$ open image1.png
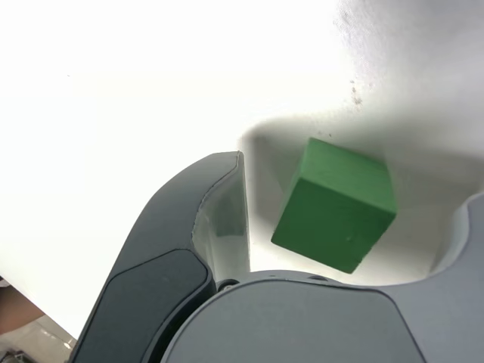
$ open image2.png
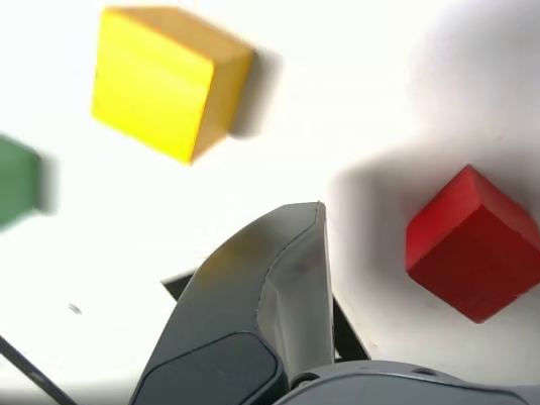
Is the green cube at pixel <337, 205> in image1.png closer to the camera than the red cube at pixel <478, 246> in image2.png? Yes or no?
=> yes
